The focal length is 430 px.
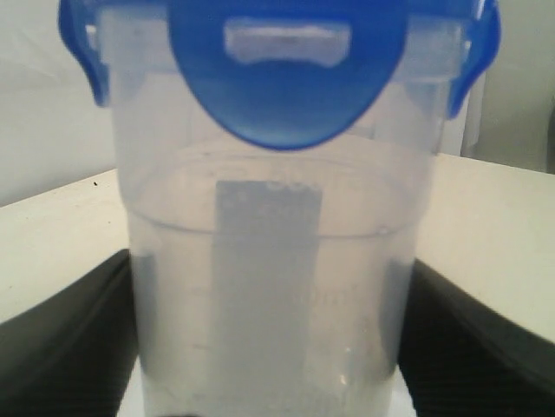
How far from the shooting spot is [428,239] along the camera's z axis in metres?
0.421
